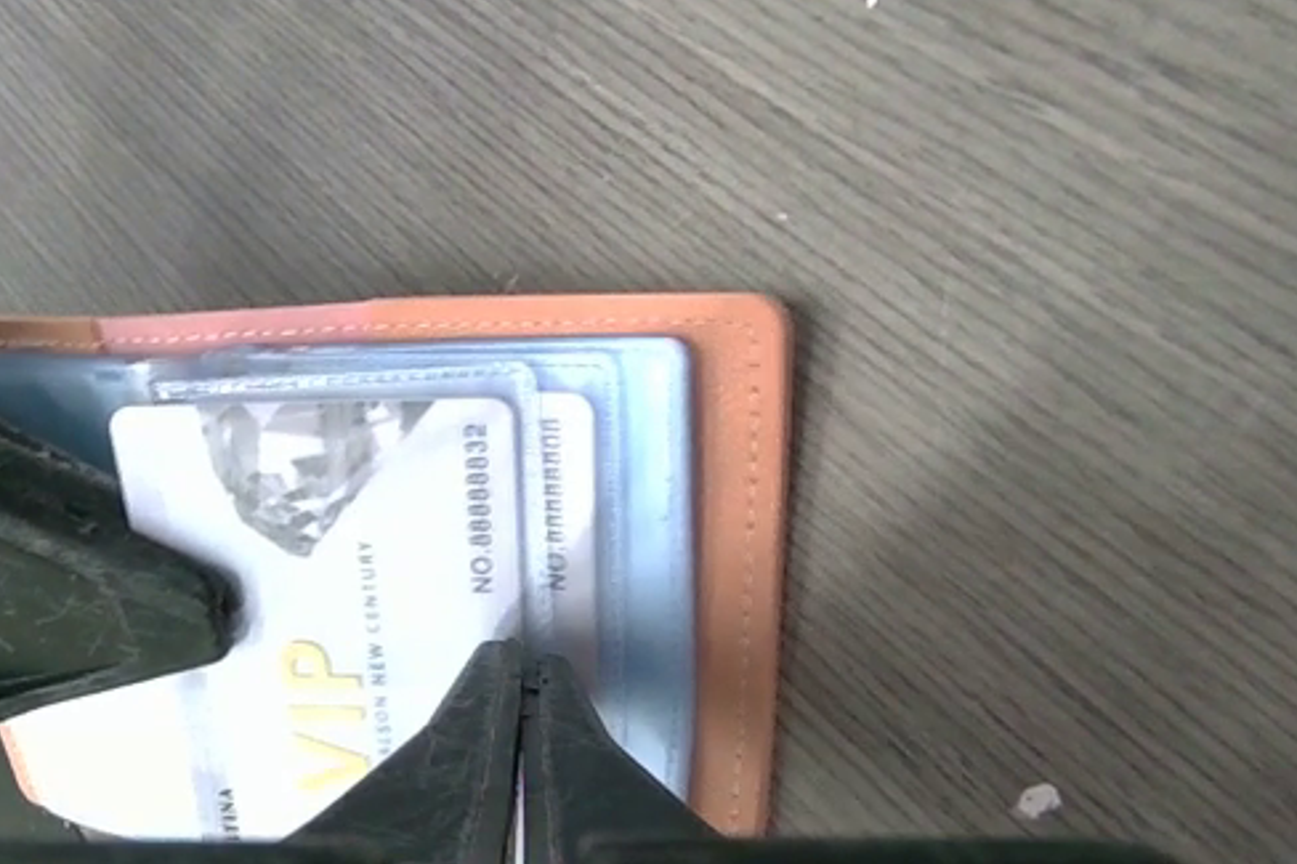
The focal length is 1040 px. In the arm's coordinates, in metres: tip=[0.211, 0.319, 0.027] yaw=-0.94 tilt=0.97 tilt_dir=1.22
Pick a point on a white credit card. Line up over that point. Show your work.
White credit card: at (312, 599)
Going straight down, the gripper lands at: (579, 663)
Error right in the picture: about -0.023 m
Error up in the picture: about 0.012 m
Picture right, in the arm's axes = (cos(yaw), sin(yaw)) = (cos(-0.94), sin(-0.94)) = (0.590, -0.808)
Picture up, in the arm's axes = (-sin(yaw), cos(yaw)) = (0.808, 0.590)
Move = error right * picture right + error up * picture up = -0.023 * (0.590, -0.808) + 0.012 * (0.808, 0.590) = (-0.004, 0.026) m
Target = tip + move = (0.211, 0.319) + (-0.004, 0.026) = (0.207, 0.345) m
Distance to move = sqrt((-0.004)^2 + 0.026^2) = 0.026 m
Lined up already (within 0.02 m)? 0.026 >= 0.02, so no
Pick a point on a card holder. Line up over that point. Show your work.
Card holder: at (740, 556)
Going straight down, the gripper lands at: (579, 663)
Error right in the picture: about 0.030 m
Error up in the picture: about 0.020 m
Picture right, in the arm's axes = (cos(yaw), sin(yaw)) = (cos(-0.94), sin(-0.94)) = (0.590, -0.808)
Picture up, in the arm's axes = (-sin(yaw), cos(yaw)) = (0.808, 0.590)
Move = error right * picture right + error up * picture up = 0.030 * (0.590, -0.808) + 0.020 * (0.808, 0.590) = (0.034, -0.012) m
Target = tip + move = (0.211, 0.319) + (0.034, -0.012) = (0.245, 0.307) m
Distance to move = sqrt(0.034^2 + (-0.012)^2) = 0.036 m
Lined up already (within 0.02 m)? 0.036 >= 0.02, so no
